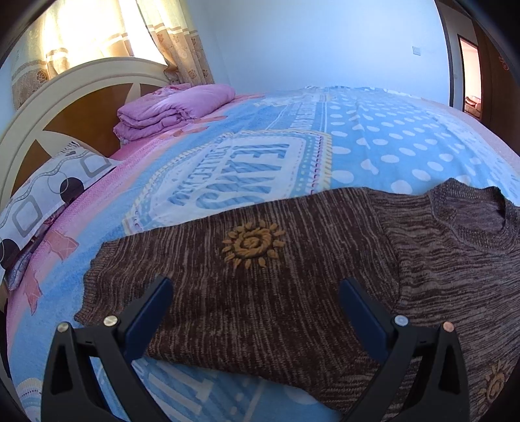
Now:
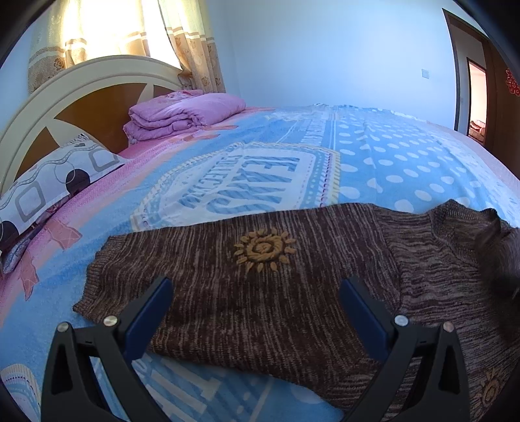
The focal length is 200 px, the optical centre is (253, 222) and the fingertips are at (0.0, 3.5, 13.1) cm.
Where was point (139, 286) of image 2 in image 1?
[132, 291]
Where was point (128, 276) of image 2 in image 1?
[121, 281]
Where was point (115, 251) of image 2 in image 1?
[109, 257]
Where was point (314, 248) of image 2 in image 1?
[305, 239]
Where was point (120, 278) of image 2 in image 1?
[114, 284]
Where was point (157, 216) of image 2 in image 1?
[147, 217]
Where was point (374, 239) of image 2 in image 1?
[369, 225]
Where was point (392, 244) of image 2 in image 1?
[389, 229]
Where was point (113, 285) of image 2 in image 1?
[109, 292]
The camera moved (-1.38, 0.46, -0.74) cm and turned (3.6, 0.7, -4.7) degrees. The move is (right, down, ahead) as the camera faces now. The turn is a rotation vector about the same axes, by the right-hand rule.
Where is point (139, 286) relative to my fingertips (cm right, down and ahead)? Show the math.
Same point in image 1: (132, 291)
Lens distortion: too large to triangulate
Estimated depth ≈ 14.6 cm
Right of the camera ≈ -9.9 cm
Down from the camera ≈ 5.6 cm
Offset = (right, down, depth) - fingertips = (-9.9, 5.6, 14.6) - (0.0, 3.5, 13.1) = (-9.9, 2.1, 1.5) cm
Would closing now pinch that exact spot? no
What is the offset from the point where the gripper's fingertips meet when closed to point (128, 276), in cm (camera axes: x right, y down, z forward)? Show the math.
Same point in image 1: (121, 281)
Lens distortion: too large to triangulate
Estimated depth ≈ 15.2 cm
Right of the camera ≈ -11.5 cm
Down from the camera ≈ 5.0 cm
Offset = (right, down, depth) - fingertips = (-11.5, 5.0, 15.2) - (0.0, 3.5, 13.1) = (-11.5, 1.5, 2.1) cm
Would closing now pinch that exact spot? no
